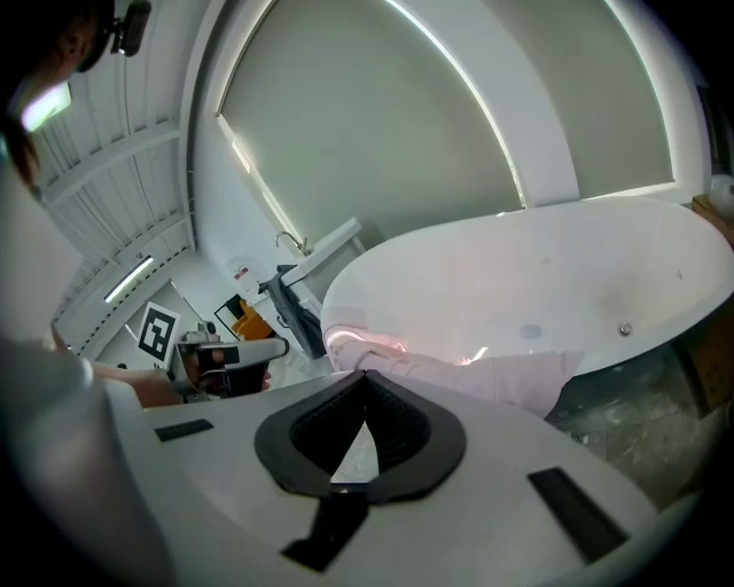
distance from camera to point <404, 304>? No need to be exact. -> Approx. 75 centimeters.
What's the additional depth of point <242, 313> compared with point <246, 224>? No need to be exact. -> Approx. 178 centimeters.
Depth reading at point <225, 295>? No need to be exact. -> Approx. 339 centimeters.
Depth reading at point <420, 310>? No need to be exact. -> Approx. 76 centimeters.
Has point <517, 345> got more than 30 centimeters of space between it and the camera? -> Yep.
